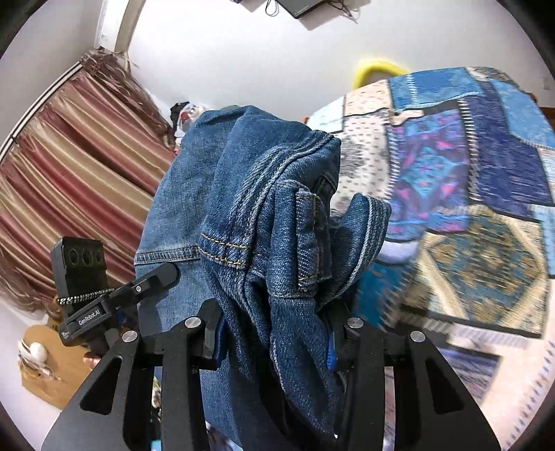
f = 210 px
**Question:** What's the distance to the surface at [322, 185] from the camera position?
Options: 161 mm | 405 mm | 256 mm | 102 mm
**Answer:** 102 mm

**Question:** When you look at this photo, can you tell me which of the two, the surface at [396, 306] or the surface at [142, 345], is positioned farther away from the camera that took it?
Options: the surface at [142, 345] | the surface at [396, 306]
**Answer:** the surface at [396, 306]

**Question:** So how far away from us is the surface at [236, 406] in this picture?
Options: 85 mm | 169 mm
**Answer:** 85 mm

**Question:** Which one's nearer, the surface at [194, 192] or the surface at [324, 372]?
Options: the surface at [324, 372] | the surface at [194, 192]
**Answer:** the surface at [324, 372]

